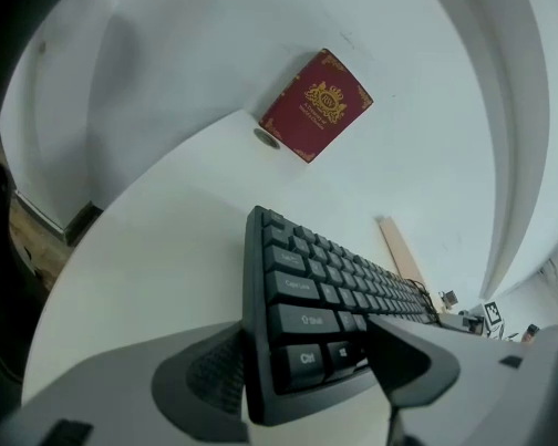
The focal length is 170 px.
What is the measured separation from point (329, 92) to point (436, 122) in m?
0.334

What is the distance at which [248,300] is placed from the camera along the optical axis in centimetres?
9.5

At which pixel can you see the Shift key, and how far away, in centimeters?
(310, 321), 8.4 centimeters

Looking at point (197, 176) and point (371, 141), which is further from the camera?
point (371, 141)

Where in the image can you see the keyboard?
(330, 286)

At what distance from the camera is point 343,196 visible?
0.453 metres

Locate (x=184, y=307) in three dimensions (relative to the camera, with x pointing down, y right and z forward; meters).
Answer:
(0.052, -0.062, 0.094)

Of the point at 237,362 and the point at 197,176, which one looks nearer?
the point at 237,362

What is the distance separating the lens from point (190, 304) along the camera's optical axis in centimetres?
9.8

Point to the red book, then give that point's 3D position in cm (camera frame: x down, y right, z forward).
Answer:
(316, 106), at (-25.8, 7.3, 32.6)

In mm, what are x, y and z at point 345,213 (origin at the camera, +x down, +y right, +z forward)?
(-26, 162, 384)

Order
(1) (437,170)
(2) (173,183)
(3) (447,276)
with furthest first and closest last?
1. (3) (447,276)
2. (1) (437,170)
3. (2) (173,183)

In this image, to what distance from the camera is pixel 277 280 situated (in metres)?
0.095

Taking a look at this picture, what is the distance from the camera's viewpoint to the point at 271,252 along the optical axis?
0.350 feet

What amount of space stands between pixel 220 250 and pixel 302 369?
10.4 centimetres

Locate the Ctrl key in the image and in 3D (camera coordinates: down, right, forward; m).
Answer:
[306,359], at (0.070, 0.012, 0.069)

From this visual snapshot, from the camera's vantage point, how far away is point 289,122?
354 mm

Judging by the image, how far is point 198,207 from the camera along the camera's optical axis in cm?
14.7

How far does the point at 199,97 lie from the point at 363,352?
536mm

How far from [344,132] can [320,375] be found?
480 mm

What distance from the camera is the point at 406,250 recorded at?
410mm
